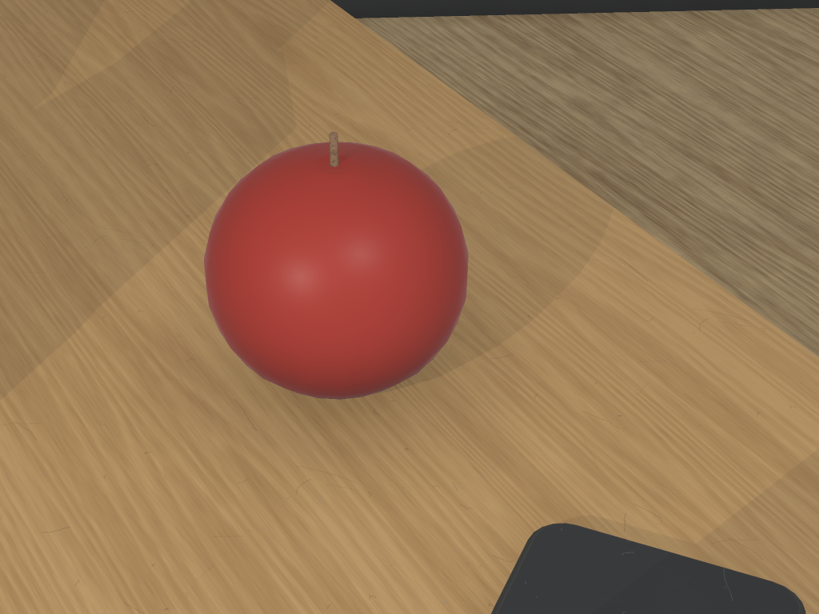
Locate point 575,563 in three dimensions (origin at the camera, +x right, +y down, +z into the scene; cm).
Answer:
(4.4, 6.8, 39.9)

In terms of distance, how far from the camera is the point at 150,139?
0.60 meters

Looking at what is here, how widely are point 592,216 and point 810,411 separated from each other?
0.12 meters

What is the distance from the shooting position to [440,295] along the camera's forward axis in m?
0.43

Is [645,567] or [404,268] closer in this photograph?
[645,567]

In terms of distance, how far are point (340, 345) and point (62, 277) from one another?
138mm

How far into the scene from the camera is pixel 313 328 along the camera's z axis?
0.42 m

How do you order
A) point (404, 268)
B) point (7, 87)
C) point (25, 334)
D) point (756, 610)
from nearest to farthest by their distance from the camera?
point (756, 610), point (404, 268), point (25, 334), point (7, 87)

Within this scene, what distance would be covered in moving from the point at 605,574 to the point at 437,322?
0.09m

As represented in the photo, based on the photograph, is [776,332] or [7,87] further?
[7,87]

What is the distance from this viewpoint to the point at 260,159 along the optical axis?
23.02 inches

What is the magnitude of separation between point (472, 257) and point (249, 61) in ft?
0.57

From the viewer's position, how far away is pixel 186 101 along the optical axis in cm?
62.3

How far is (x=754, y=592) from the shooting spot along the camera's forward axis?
0.39 m

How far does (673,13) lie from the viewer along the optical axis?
2879 mm

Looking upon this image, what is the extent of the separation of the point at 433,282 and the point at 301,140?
0.597 ft

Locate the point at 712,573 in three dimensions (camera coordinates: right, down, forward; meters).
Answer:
(0.079, 0.070, 0.397)

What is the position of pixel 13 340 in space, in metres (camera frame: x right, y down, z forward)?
(-0.128, 0.011, 0.490)

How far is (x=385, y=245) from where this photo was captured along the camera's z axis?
42.3 centimetres

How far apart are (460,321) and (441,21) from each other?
2.41 m

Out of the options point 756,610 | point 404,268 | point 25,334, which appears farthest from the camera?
point 25,334

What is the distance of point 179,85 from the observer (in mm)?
634

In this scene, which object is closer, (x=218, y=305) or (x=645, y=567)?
(x=645, y=567)
